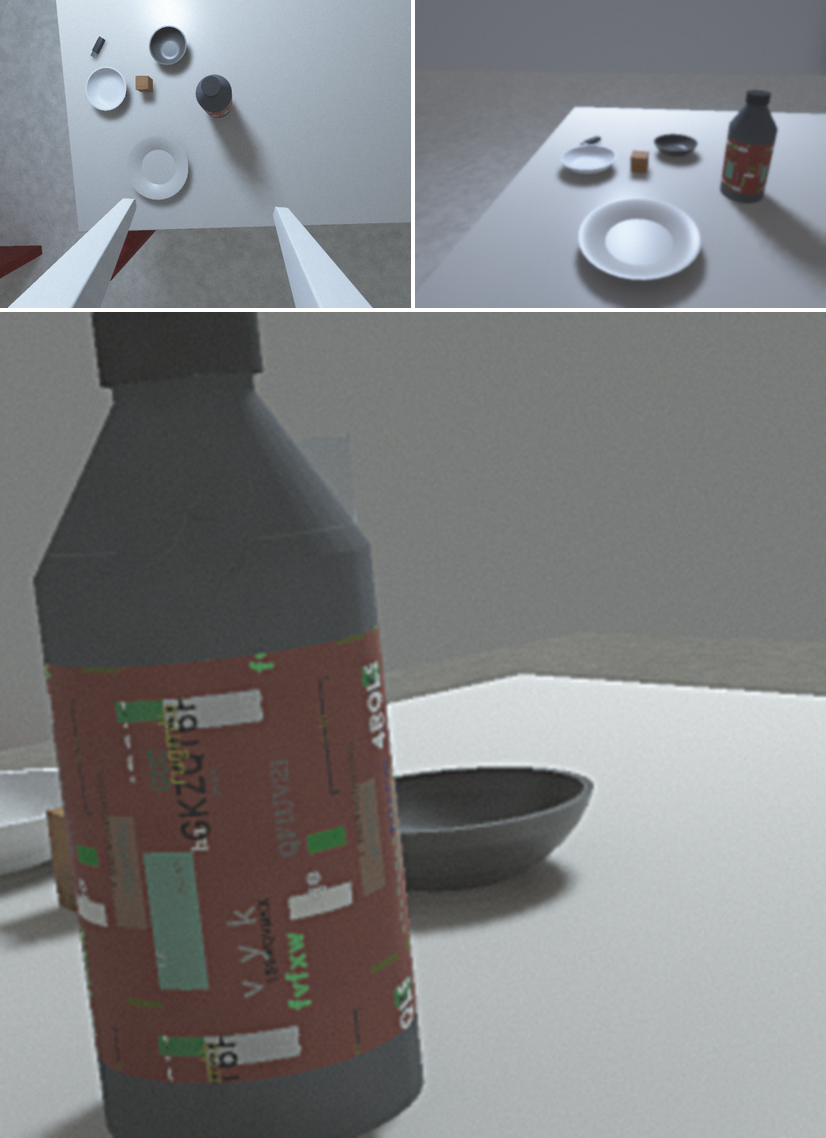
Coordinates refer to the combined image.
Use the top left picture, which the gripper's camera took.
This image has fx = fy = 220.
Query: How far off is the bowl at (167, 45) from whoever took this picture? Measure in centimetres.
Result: Approximately 49.2 cm.
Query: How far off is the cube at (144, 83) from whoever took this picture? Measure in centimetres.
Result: 47.8 cm, roughly.
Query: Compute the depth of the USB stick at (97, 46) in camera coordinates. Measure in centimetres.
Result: Estimated at 50.6 cm.
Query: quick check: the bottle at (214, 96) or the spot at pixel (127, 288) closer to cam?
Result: Closer: the bottle at (214, 96)
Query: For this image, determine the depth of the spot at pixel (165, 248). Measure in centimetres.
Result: Somewhere near 128.3 cm.
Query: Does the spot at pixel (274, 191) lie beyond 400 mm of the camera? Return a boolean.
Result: true
